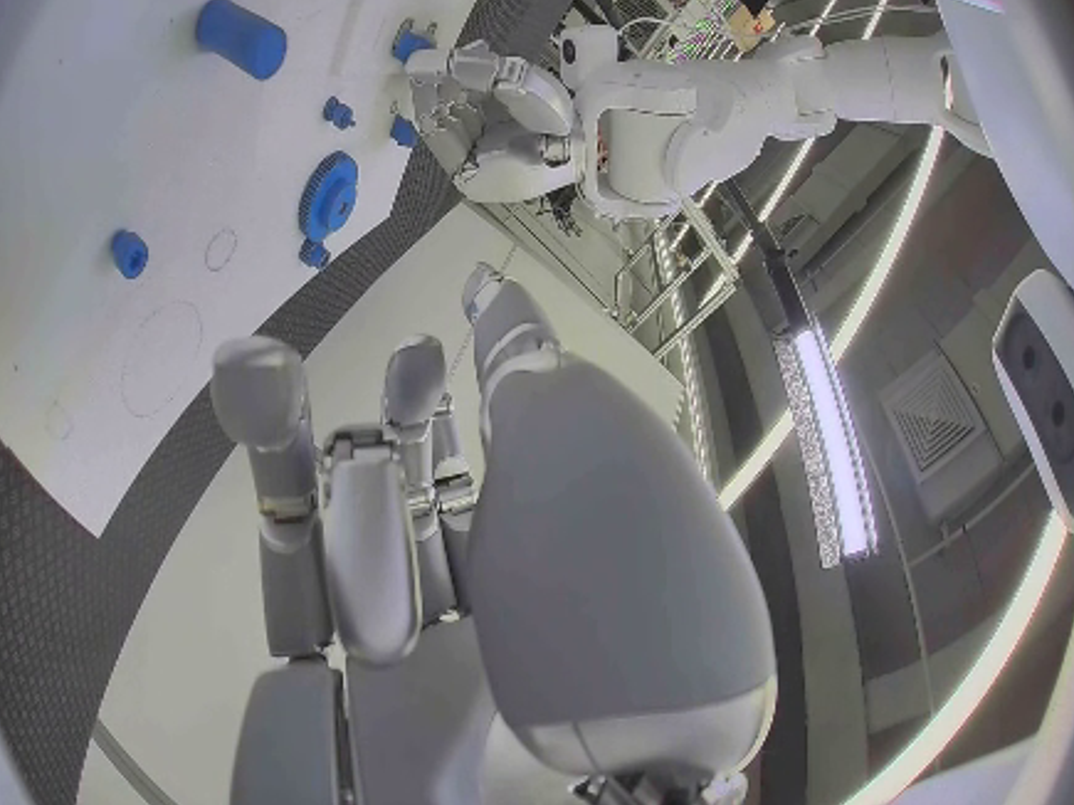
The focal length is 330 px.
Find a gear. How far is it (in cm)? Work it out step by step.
Location: (329, 201)
Endpoints: (312, 241), (346, 156)
Size in the image = sqrt((346 - 312)**2 + (241 - 156)**2) = 92 px
Physical size ~ 6.1 cm
Depth = focal length * physical size / size in the image = 330 * 6.1 / 92 = 21.9 cm
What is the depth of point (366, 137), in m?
0.23
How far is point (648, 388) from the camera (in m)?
1.27
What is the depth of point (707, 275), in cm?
300.0
